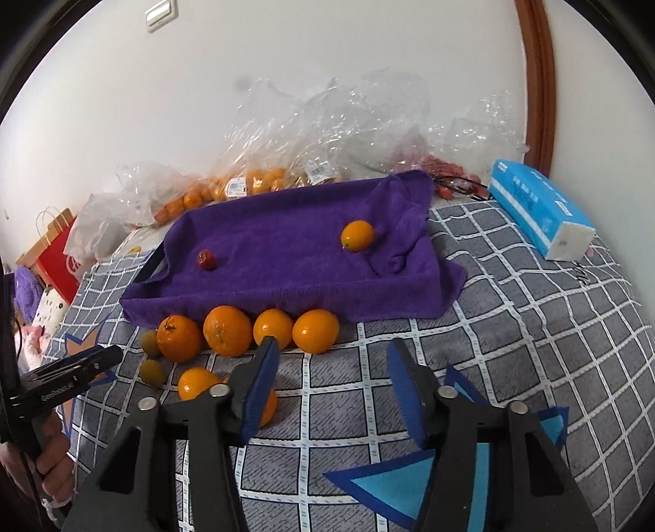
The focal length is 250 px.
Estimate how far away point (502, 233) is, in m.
0.247
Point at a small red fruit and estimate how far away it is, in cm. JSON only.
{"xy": [206, 259], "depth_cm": 27.0}
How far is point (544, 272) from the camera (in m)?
0.197
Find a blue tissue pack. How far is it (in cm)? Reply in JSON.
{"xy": [536, 209], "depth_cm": 21.1}
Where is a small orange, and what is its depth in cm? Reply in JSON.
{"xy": [357, 235], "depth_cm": 24.7}
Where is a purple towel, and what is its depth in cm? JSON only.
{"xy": [287, 254], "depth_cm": 28.1}
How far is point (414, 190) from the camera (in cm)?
33.0
